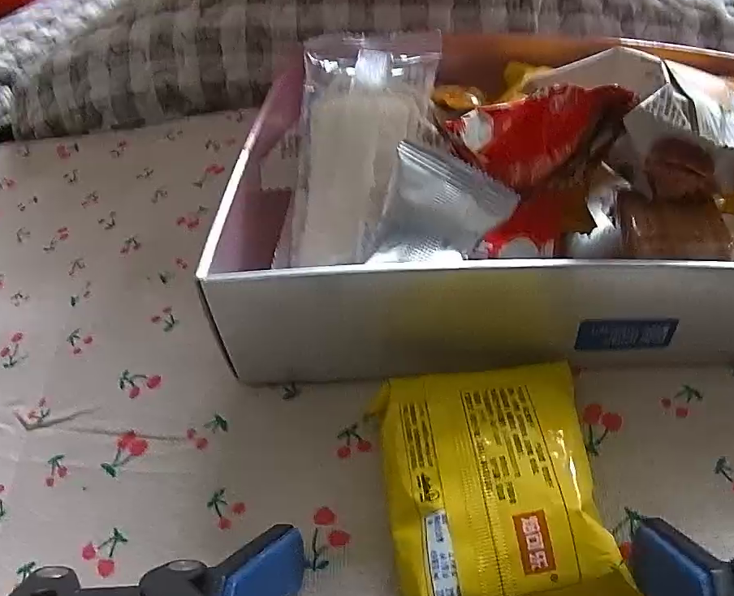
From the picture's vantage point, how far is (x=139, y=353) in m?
0.217

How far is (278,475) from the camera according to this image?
0.172 m

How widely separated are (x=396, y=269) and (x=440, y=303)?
0.66 inches

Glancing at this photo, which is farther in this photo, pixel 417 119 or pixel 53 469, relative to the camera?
pixel 417 119

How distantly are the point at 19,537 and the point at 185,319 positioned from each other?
0.102 m

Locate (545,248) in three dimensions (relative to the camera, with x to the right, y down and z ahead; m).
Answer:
(0.055, -0.016, 0.183)

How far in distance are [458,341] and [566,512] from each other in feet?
0.210

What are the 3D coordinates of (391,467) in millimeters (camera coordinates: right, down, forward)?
(6, 44, 152)

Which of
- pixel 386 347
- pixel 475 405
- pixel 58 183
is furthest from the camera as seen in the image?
pixel 58 183

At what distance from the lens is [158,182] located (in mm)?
306

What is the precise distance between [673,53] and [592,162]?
0.566ft

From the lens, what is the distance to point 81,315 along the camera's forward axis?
237mm

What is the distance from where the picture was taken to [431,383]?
0.168 meters

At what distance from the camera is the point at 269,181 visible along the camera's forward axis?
0.228 meters

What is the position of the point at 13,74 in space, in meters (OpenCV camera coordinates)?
(-0.288, -0.188, 0.402)

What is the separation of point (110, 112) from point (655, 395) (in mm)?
342

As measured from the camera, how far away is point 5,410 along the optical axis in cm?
20.5

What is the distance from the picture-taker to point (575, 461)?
0.458 feet

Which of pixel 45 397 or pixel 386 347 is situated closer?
pixel 386 347

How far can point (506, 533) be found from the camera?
12.7 cm

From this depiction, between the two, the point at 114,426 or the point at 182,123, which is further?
the point at 182,123

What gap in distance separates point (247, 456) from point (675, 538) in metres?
0.124

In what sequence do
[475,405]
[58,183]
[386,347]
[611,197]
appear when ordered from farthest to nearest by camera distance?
1. [58,183]
2. [611,197]
3. [386,347]
4. [475,405]
